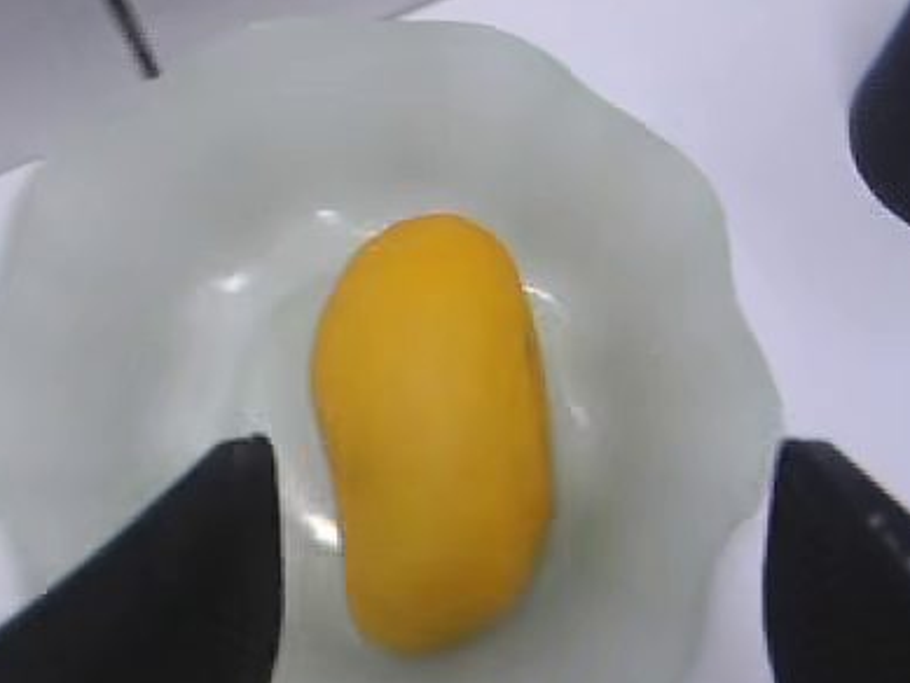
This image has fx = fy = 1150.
Pulling the wavy pale-green plate @ column 97, row 279 toward the side edge of the photo it's farthest from: left or right? right
If you were aiming the camera, would you swing it left or right to put the wavy pale-green plate @ column 97, row 279 dead centre? left
